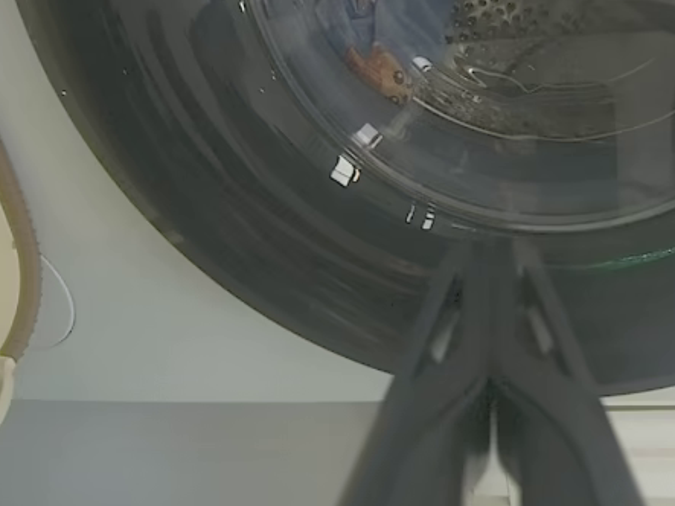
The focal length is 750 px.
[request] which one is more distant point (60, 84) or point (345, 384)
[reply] Point (345, 384) is further.
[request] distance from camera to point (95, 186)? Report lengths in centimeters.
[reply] I'd say 48.3 cm.
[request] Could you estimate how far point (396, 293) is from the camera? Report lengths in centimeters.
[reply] The depth is 41.5 cm.
